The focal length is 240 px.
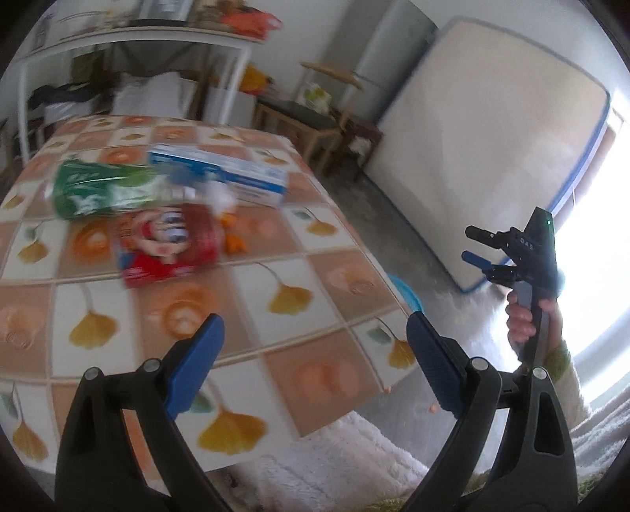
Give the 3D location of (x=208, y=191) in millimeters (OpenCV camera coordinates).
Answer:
(-110, -60, 224)

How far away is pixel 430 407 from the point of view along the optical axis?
0.70 meters

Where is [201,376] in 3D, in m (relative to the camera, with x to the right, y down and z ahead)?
(-0.045, 0.049, 0.078)

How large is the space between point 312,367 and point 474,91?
6.043 ft

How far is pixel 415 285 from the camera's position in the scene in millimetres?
1181

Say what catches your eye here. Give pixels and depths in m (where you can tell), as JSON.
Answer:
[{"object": "leaf-patterned cloth", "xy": [299, 259], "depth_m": 0.281}, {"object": "green packet", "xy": [102, 189]}, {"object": "red cartoon packet", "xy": [169, 244], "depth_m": 0.151}, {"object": "white shelf table", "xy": [138, 35]}, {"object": "mattress", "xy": [491, 149], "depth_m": 1.101}]

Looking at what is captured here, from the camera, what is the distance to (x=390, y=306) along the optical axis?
282mm

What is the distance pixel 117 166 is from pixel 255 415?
26.5 centimetres

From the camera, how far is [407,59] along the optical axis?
58.30 inches

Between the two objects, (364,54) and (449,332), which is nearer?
(449,332)

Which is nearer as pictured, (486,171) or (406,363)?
(406,363)

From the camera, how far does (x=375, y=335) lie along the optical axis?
0.790ft

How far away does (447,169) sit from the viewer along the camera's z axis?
1370mm

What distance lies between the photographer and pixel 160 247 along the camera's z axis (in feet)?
0.48

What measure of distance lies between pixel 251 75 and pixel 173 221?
81.59 inches

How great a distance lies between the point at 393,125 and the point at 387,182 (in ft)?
1.63

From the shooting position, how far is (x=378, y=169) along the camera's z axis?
184.4 cm

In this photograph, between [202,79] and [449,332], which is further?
[202,79]
